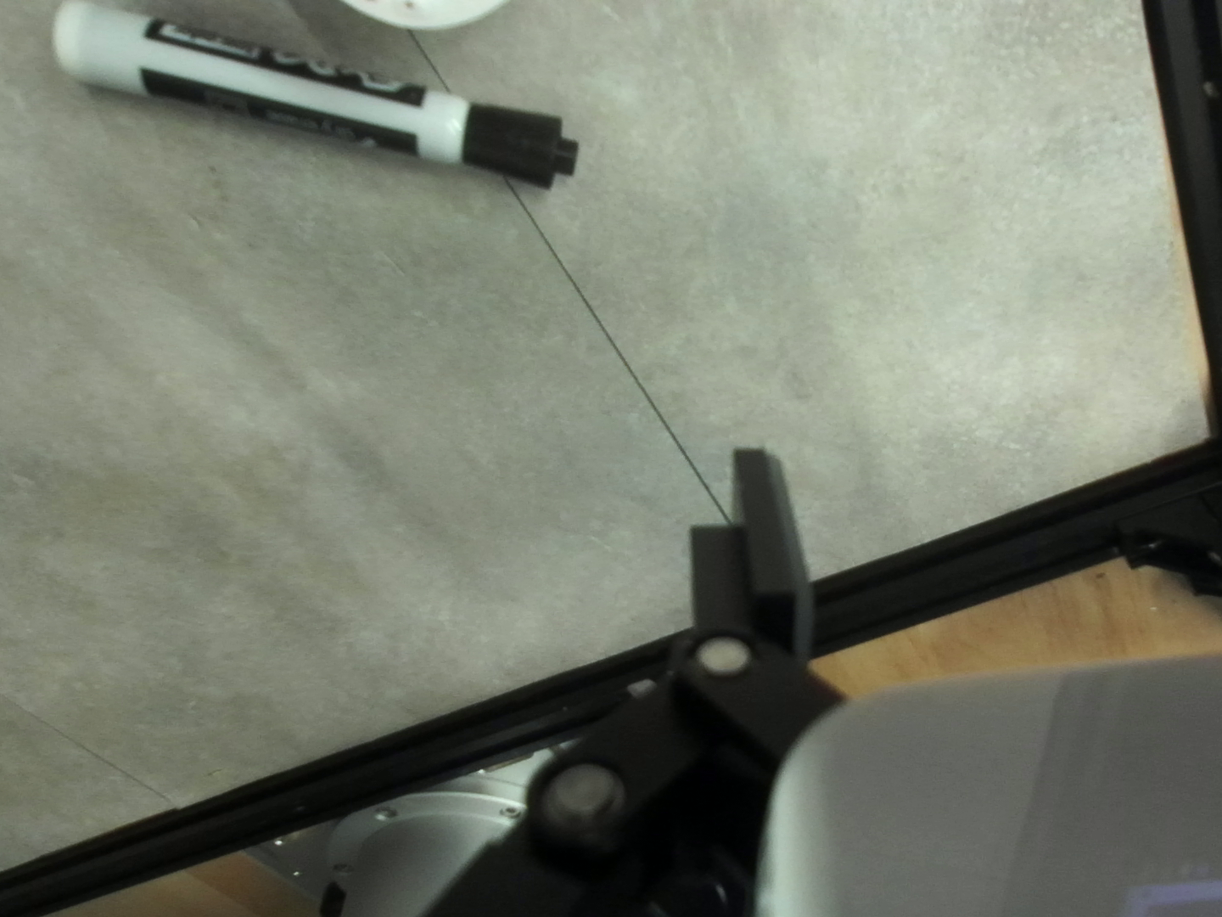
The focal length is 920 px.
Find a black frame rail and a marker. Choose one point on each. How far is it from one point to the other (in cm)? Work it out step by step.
Black frame rail: at (980, 561), depth ≈ 30.7 cm
Marker: at (305, 95), depth ≈ 20.8 cm
Gap in the image plane ≈ 21.7 cm
Depth gap = 30.7 - 20.8 = 9.9 cm
Distance = sqrt(gap in the image plane^2 + depth gap^2) = sqrt(21.7^2 + 9.9^2) = 23.9 cm
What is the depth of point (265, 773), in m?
0.380
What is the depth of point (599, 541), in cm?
31.3
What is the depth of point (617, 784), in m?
0.096
